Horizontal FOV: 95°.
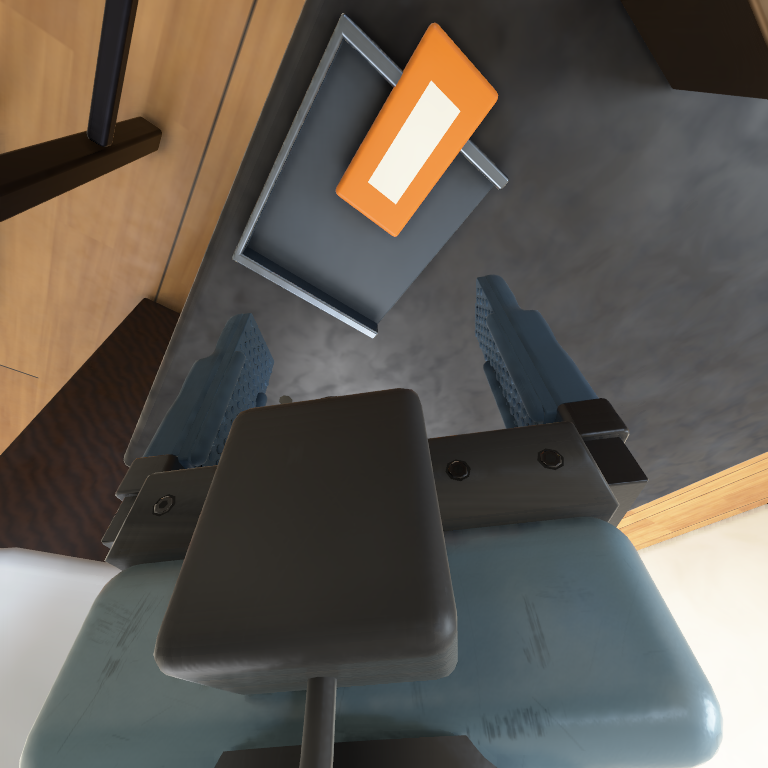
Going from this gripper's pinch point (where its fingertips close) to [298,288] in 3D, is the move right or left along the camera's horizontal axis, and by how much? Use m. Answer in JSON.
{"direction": "left", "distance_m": 0.055}

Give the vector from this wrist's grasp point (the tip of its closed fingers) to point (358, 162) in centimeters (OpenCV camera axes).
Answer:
(-0.7, -10.1, 4.7)

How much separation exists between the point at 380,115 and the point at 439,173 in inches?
1.75

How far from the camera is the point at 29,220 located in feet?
2.954

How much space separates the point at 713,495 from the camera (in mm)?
2066

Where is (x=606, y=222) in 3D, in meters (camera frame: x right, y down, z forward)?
(0.162, -0.118, 0.256)

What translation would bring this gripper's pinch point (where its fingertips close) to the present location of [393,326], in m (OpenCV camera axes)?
(0.016, -0.023, 0.154)

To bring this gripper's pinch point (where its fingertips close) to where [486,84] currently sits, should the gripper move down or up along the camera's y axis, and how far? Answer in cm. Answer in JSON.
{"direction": "up", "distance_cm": 12.8}

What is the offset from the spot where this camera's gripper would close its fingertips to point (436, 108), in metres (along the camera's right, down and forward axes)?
(0.035, -0.120, 0.032)

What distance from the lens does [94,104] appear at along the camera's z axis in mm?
559

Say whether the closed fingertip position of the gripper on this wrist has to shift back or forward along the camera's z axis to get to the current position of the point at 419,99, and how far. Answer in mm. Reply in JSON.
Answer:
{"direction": "forward", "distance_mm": 29}

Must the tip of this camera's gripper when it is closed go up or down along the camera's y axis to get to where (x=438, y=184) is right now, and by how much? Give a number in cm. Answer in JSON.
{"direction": "up", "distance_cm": 10.2}

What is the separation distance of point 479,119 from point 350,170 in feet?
0.248

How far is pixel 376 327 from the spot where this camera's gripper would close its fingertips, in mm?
138

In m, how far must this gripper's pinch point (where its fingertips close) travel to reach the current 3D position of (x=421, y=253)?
0.128

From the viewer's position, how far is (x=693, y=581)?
228.9 cm

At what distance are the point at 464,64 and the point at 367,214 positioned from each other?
0.087 meters

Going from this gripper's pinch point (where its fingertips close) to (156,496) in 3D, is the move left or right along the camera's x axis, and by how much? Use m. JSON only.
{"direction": "left", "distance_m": 0.041}

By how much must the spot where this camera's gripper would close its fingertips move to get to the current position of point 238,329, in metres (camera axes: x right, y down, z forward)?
(-0.051, 0.006, -0.015)

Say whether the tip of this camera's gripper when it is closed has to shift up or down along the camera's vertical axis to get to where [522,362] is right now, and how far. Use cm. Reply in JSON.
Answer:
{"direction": "down", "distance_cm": 2.1}
